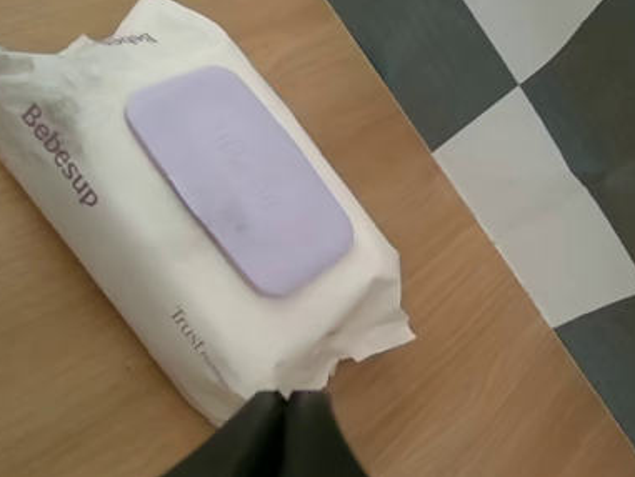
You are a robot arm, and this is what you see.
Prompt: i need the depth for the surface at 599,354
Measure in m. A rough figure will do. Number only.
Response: 0.44

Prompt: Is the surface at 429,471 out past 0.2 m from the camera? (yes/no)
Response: yes

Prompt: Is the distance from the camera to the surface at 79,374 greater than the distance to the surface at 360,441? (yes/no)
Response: no

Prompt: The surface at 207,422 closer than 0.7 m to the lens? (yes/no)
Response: yes

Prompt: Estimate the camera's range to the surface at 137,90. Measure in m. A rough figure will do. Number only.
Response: 0.29

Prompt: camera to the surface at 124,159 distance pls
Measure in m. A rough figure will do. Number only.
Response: 0.28

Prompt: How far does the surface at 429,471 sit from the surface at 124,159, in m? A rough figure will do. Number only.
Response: 0.24

